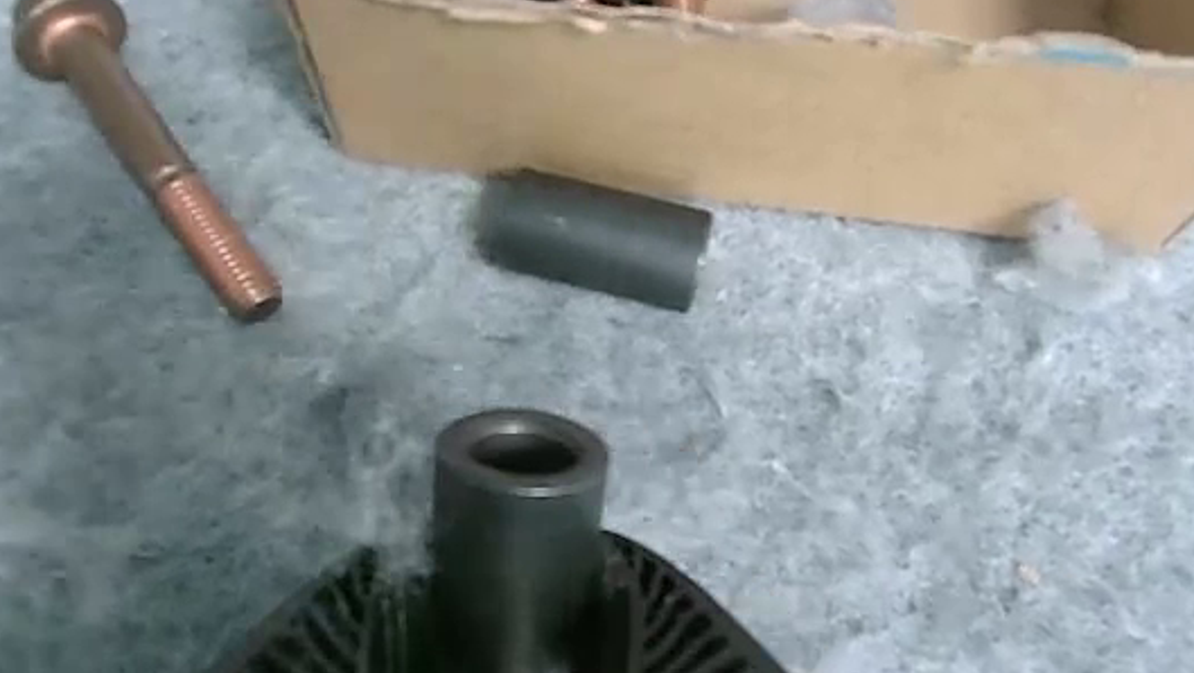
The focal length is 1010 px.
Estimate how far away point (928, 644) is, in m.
0.153
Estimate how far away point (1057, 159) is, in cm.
16.0
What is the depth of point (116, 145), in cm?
17.9
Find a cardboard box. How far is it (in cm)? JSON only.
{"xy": [761, 91], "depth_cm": 15.3}
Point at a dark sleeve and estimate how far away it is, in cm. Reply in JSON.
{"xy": [515, 552], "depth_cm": 10.4}
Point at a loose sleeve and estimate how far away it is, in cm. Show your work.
Position in the image: (597, 240)
Endpoints: (576, 289), (600, 187)
Apparent size = √((600 − 576)² + (289 − 187)²) = 105 px
Real size ≈ 1.7 cm
Distance = focal length × real size / apparent size = 1010 × 1.7 / 105 = 16.4 cm
